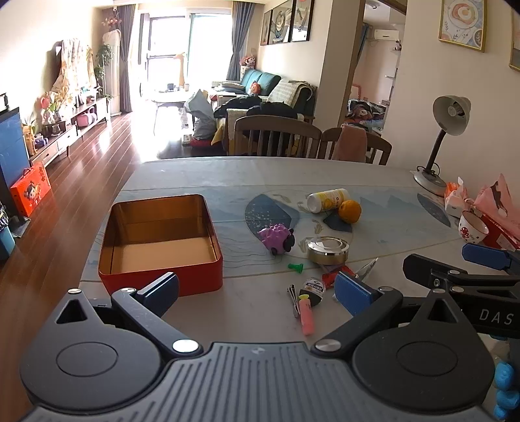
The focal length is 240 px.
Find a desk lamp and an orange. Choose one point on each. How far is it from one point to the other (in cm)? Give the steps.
Desk lamp: at (450, 109), depth ≈ 55.2 cm
Orange: at (349, 211), depth ≈ 50.9 cm
Gap in the image plane ≈ 55.7 cm
Depth gap = 55.2 − 50.9 = 4.3 cm
Straight-line distance = √(gap in the image plane² + depth gap²) = √(55.7² + 4.3²) = 55.9 cm
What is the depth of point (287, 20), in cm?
239.1
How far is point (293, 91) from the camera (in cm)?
205.3
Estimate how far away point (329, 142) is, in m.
1.232
